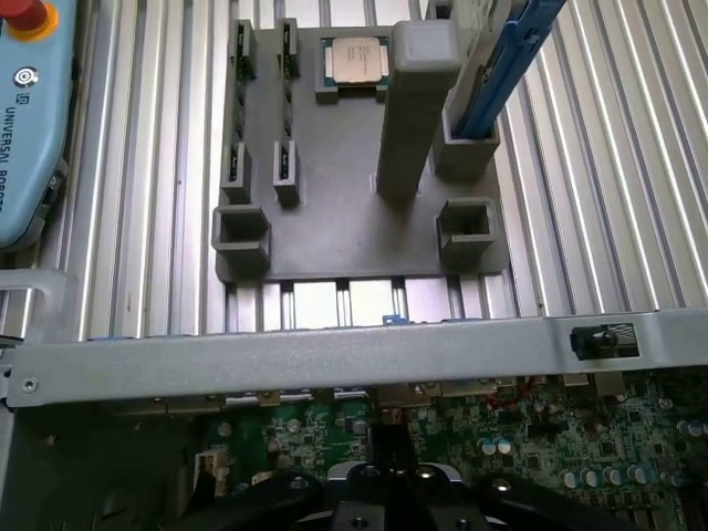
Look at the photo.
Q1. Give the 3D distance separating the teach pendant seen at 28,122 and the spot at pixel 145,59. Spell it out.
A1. eleven centimetres

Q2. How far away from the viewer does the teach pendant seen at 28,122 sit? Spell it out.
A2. thirty centimetres

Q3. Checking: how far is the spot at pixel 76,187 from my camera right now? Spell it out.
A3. thirty-three centimetres

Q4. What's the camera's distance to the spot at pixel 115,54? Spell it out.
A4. thirty-seven centimetres

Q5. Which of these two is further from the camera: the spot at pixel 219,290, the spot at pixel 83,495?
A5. the spot at pixel 219,290

